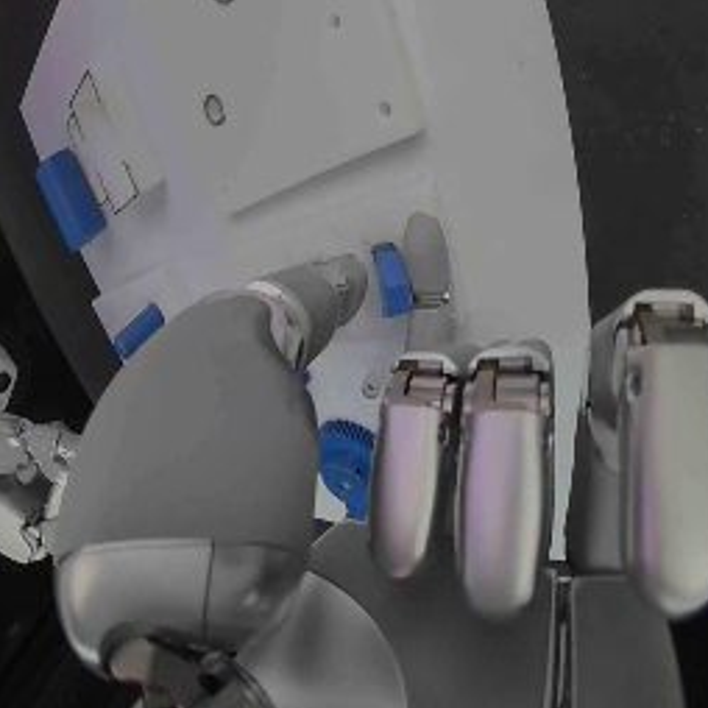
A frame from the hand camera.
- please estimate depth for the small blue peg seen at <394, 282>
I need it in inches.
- 5.6 inches
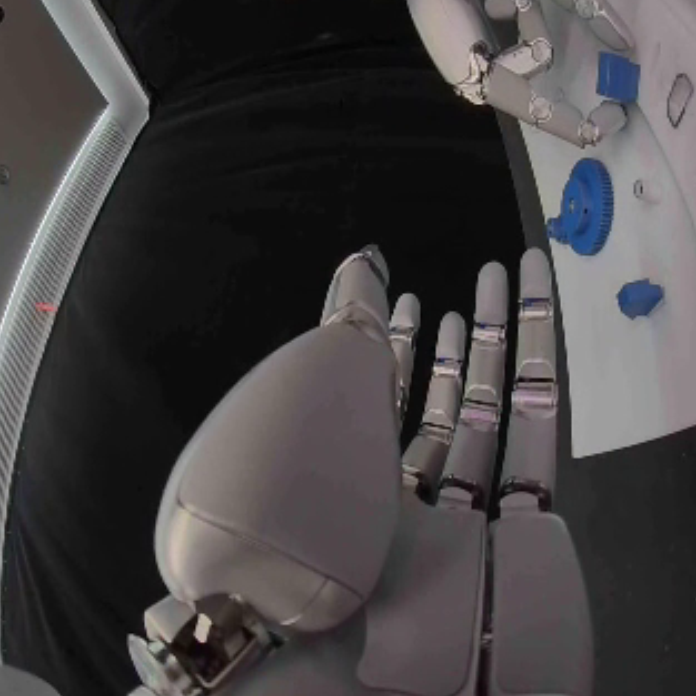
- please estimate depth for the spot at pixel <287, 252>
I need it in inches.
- 29.2 inches
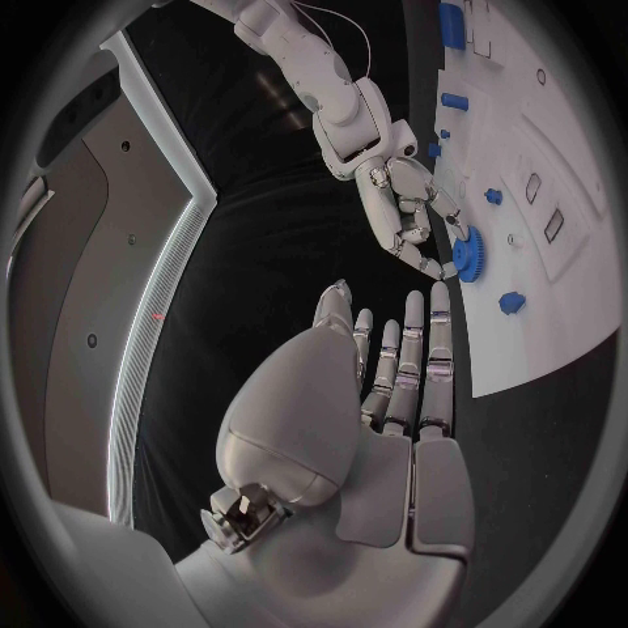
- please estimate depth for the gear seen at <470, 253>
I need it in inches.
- 7.1 inches
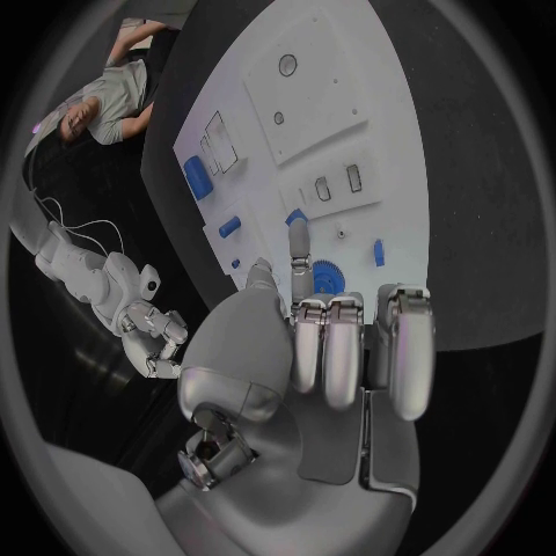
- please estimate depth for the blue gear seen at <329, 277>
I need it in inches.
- 8.5 inches
